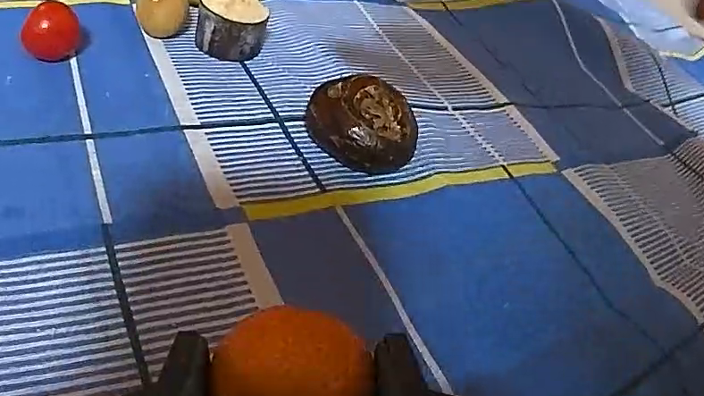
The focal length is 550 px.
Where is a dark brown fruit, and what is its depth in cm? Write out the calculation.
Pixel: (363, 123)
Edges: (316, 87), (411, 158)
Apparent size = sqrt((411 - 316)**2 + (158 - 87)**2) = 119 px
True size ~ 4.6 cm
Distance from the camera = focal length * true size / apparent size = 550 * 4.6 / 119 = 21.3 cm
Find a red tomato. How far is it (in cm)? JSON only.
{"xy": [50, 29], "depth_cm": 20.6}
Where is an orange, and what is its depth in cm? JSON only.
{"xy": [291, 390], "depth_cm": 10.3}
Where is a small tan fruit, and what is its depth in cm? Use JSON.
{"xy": [162, 7], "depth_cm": 23.8}
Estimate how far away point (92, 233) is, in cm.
16.0
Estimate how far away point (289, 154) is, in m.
0.21
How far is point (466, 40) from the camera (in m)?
0.33
